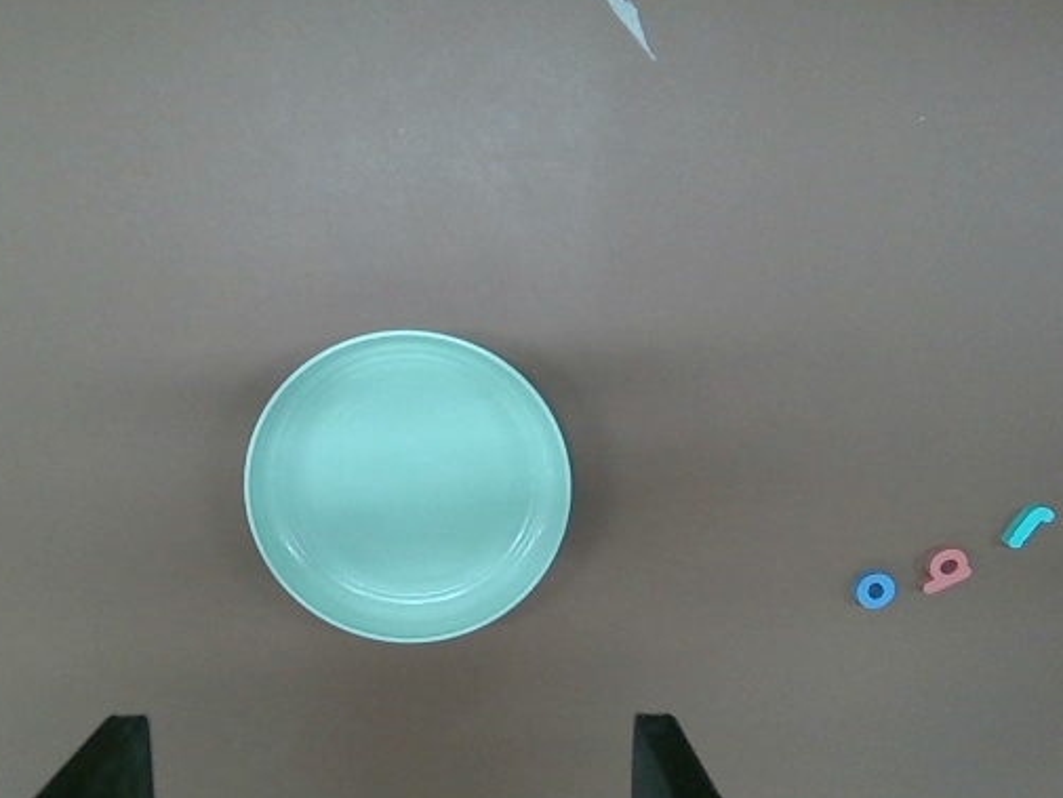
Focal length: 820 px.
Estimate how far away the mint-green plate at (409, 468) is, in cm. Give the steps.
Actual size ≈ 19.9 cm
Edge pixels: (245, 486), (571, 486)
Size in pixels = 571 − 245 = 326 px
Depth = focal length × actual size / size in pixels = 820 × 19.9 / 326 = 50.1 cm
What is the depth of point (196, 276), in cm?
49.1
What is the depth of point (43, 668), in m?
0.55
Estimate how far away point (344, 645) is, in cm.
54.4
